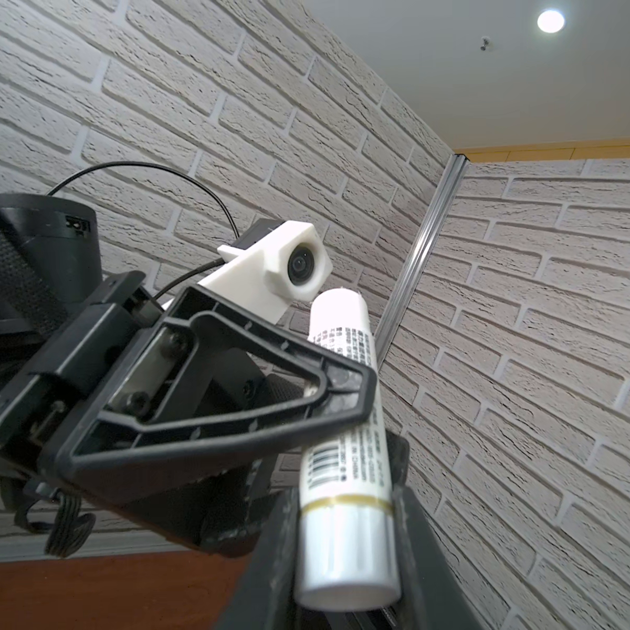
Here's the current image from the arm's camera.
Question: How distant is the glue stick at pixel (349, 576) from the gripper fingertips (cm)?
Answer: 2.4

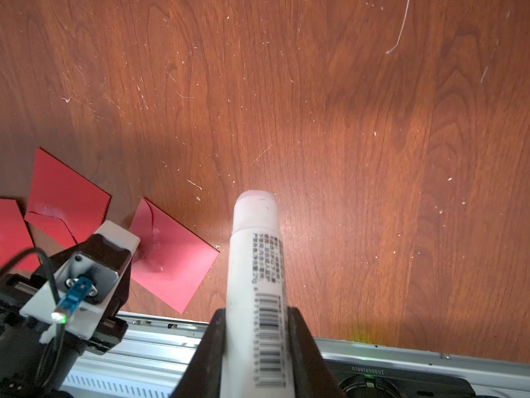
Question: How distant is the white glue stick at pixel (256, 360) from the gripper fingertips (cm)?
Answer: 2.4

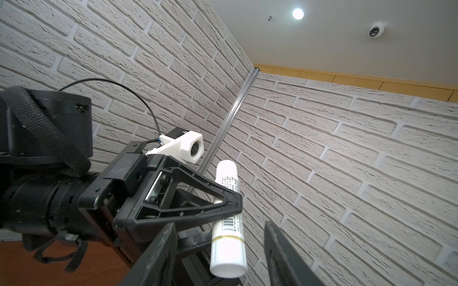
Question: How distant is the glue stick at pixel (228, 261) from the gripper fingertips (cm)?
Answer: 2.7

